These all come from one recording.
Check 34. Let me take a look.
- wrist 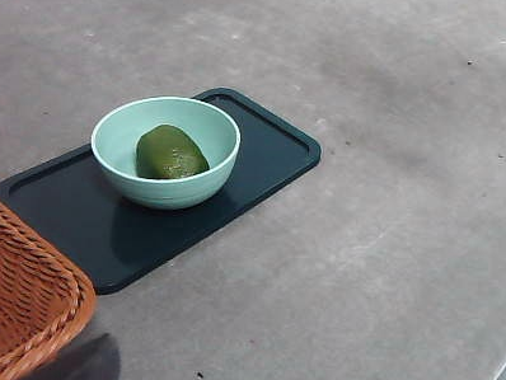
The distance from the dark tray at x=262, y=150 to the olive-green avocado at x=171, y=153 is 11.1 cm.
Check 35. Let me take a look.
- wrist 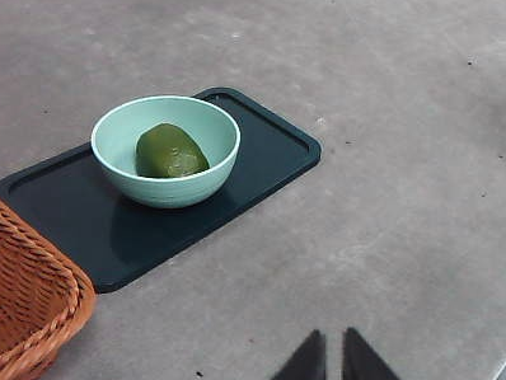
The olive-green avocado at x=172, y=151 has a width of 5.4 cm.
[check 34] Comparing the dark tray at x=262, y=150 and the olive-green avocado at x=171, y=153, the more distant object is the dark tray.
